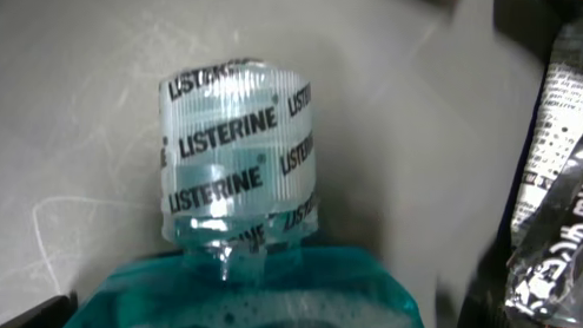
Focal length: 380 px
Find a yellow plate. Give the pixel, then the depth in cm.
Not in view.

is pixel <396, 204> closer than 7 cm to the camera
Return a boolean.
False

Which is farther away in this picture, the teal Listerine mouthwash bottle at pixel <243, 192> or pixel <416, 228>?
pixel <416, 228>

